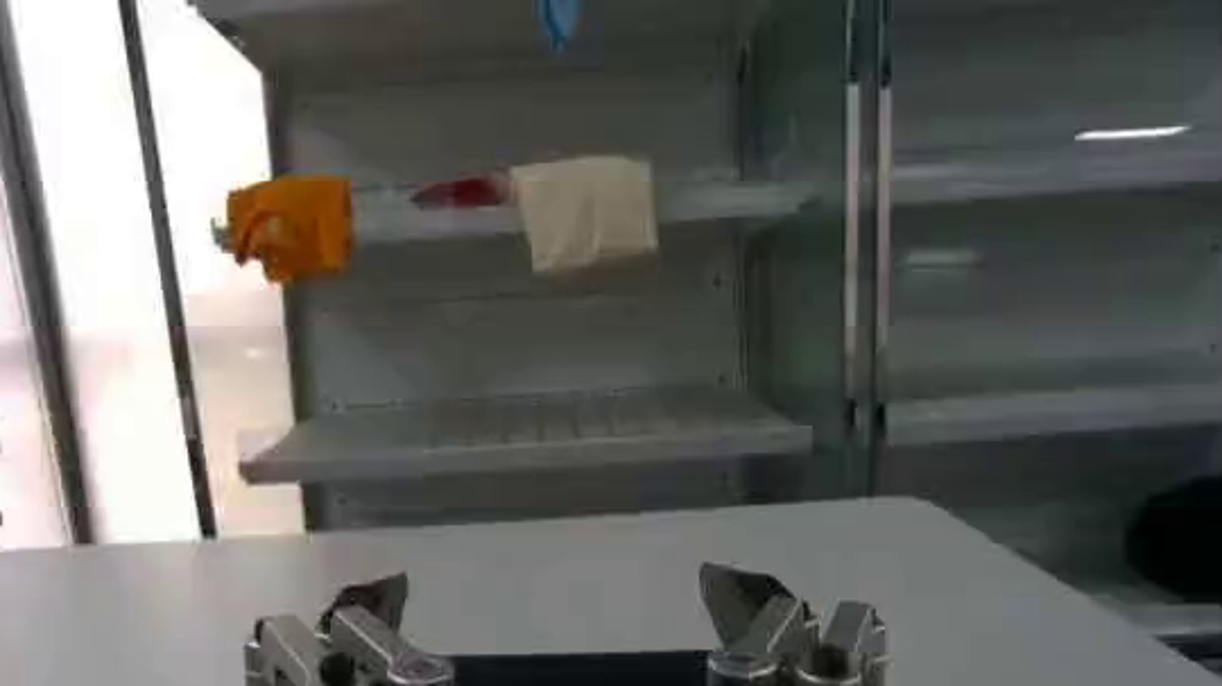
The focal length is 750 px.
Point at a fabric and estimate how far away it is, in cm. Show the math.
Location: (288, 216)
Edge pixels: (229, 234), (350, 223)
Span in pixels = sqrt((350 - 229)^2 + (234 - 223)^2) = 121 px
Actual span ≈ 18.9 cm
Depth = focal length * actual span / span in pixels = 750 * 18.9 / 121 = 117.1 cm
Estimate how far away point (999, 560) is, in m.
0.49
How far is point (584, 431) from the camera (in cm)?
123.0
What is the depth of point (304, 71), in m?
1.42
